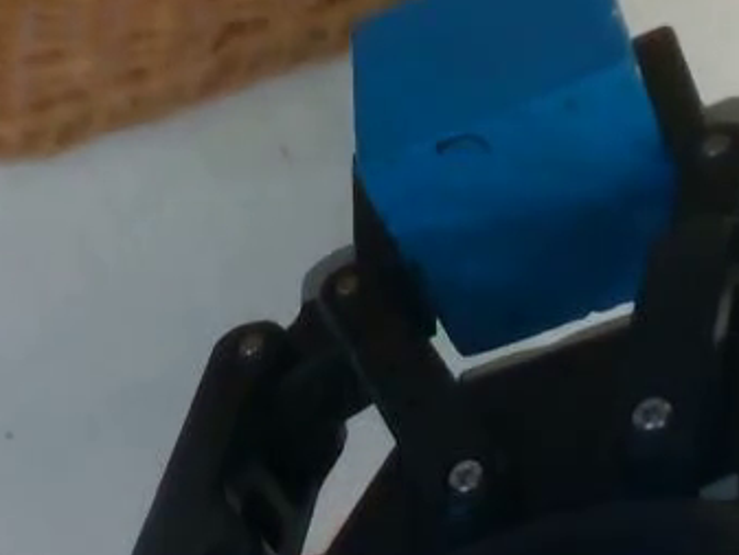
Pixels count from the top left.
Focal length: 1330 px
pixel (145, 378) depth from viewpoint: 0.50 metres
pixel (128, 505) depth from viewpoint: 0.54 metres
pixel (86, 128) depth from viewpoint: 0.36 metres
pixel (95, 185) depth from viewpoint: 0.44 metres
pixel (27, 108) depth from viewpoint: 0.37 metres
